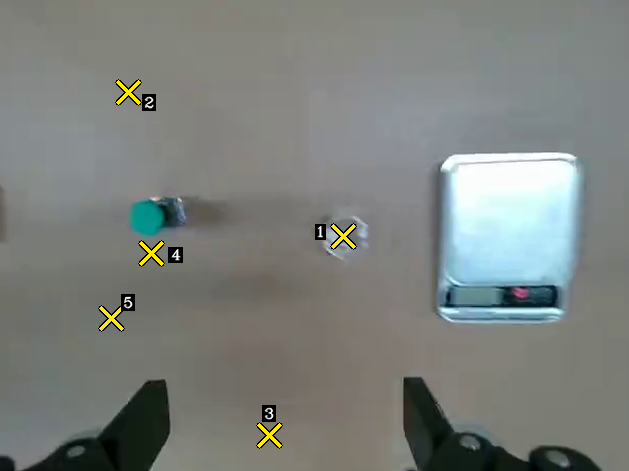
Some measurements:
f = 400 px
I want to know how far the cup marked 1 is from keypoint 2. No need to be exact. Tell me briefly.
Straight line: 32 centimeters.
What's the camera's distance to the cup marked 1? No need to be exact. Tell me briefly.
It's 50 centimeters away.
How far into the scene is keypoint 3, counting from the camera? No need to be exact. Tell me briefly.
Approximately 56 centimeters.
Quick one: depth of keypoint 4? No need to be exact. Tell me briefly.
Somewhere near 52 centimeters.
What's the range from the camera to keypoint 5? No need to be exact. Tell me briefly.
Its depth is about 54 centimeters.
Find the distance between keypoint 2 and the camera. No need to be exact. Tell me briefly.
That's 49 centimeters.
